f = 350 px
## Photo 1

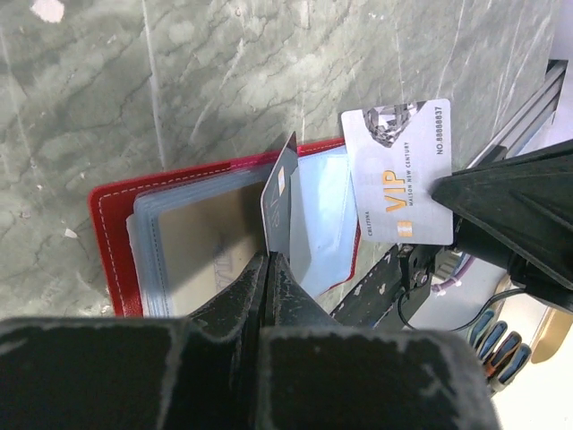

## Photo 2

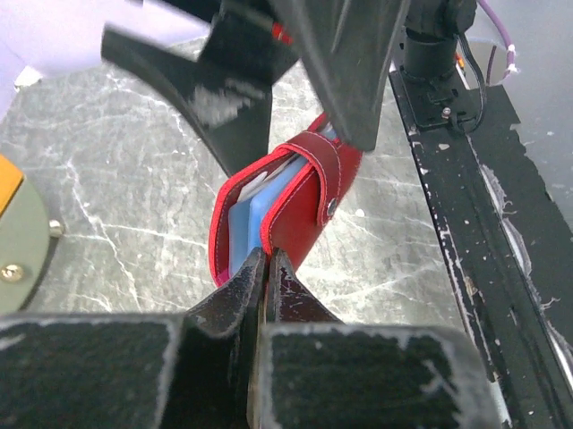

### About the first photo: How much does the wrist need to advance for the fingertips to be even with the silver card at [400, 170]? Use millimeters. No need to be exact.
62 mm

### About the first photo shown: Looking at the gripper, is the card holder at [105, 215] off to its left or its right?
left

